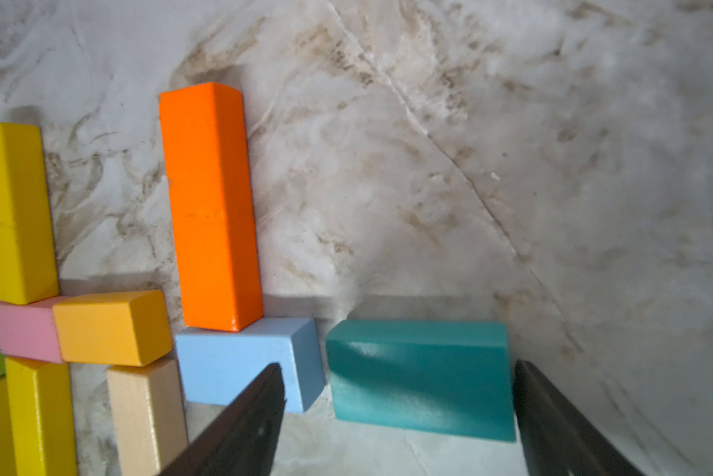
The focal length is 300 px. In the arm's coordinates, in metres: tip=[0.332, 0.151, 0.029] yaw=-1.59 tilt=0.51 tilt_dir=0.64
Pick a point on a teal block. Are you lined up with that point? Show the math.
Teal block: at (420, 375)
Spot straight below the gripper: (402, 378)
Offset right in the image ≈ 0.006 m
Offset up in the image ≈ 0.003 m
Image right, in the arm's axes = (cos(yaw), sin(yaw)) = (cos(-1.59), sin(-1.59)) = (-0.019, -1.000)
Image up, in the arm's axes = (-sin(yaw), cos(yaw)) = (1.000, -0.019)
Move = offset right × image right + offset up × image up = 0.006 × (-0.019, -1.000) + 0.003 × (1.000, -0.019) = (0.003, -0.006) m
New position = tip + move = (0.332, 0.151) + (0.003, -0.006) = (0.335, 0.145) m
Length of the move = √(0.003² + (-0.006)²) = 0.007 m
Lined up (within 0.02 m)? 0.007 < 0.02, so yes
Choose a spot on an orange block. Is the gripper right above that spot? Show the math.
Orange block: at (201, 114)
Spot straight below the gripper: (402, 378)
Offset right in the image ≈ -0.077 m
Offset up in the image ≈ 0.082 m
Image right, in the arm's axes = (cos(yaw), sin(yaw)) = (cos(-1.59), sin(-1.59)) = (-0.019, -1.000)
Image up, in the arm's axes = (-sin(yaw), cos(yaw)) = (1.000, -0.019)
Move = offset right × image right + offset up × image up = -0.077 × (-0.019, -1.000) + 0.082 × (1.000, -0.019) = (0.083, 0.075) m
New position = tip + move = (0.332, 0.151) + (0.083, 0.075) = (0.415, 0.226) m
Length of the move = √(0.083² + 0.075²) = 0.112 m
Lined up (within 0.02 m)? 0.112 ≥ 0.02, so no
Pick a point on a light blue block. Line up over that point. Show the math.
Light blue block: at (222, 359)
Spot straight below the gripper: (402, 378)
Offset right in the image ≈ -0.074 m
Offset up in the image ≈ -0.006 m, ignoring height (the point only appears above the landing spot because of the viewpoint)
Image right, in the arm's axes = (cos(yaw), sin(yaw)) = (cos(-1.59), sin(-1.59)) = (-0.019, -1.000)
Image up, in the arm's axes = (-sin(yaw), cos(yaw)) = (1.000, -0.019)
Move = offset right × image right + offset up × image up = -0.074 × (-0.019, -1.000) + (-0.006) × (1.000, -0.019) = (-0.005, 0.074) m
New position = tip + move = (0.332, 0.151) + (-0.005, 0.074) = (0.327, 0.225) m
Length of the move = √((-0.005)² + 0.074²) = 0.074 m
Lined up to begin with (within 0.02 m)? 0.074 ≥ 0.02, so no
